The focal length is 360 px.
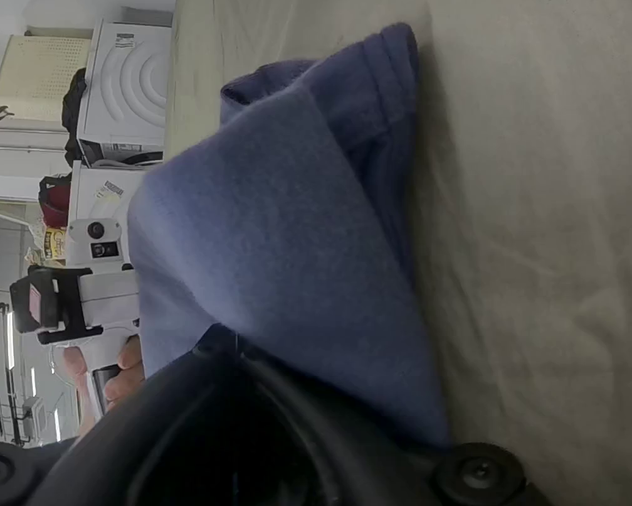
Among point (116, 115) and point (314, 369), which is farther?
point (116, 115)

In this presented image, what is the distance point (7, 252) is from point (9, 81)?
599.6 centimetres

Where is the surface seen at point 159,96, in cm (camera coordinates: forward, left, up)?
(117.8, 59.4, 59.5)

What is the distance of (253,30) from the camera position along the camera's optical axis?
0.186 meters

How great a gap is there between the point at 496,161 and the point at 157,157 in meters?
1.372

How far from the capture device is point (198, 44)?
15.48 inches

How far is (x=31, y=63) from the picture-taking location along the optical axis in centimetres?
108.7

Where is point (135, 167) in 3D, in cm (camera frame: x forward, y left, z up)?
(117.9, 66.9, 30.4)

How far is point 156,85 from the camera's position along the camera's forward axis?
117.2 centimetres

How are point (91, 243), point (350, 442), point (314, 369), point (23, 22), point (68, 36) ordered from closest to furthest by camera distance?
point (350, 442) → point (314, 369) → point (91, 243) → point (23, 22) → point (68, 36)

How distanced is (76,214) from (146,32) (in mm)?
823

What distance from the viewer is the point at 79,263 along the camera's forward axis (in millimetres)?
248

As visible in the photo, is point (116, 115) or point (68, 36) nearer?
point (116, 115)

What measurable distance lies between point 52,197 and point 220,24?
1128mm

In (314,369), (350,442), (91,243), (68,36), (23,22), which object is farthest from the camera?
(68,36)

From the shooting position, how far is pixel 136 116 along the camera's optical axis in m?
1.137

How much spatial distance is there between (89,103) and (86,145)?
6.62 inches

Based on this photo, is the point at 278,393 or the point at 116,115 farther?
the point at 116,115

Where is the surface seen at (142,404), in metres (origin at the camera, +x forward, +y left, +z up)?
(0.068, 0.035, -0.035)

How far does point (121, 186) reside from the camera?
3.659 feet

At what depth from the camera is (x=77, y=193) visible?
104.5cm

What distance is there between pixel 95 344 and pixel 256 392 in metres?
0.253

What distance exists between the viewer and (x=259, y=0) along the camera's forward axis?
17.5 centimetres
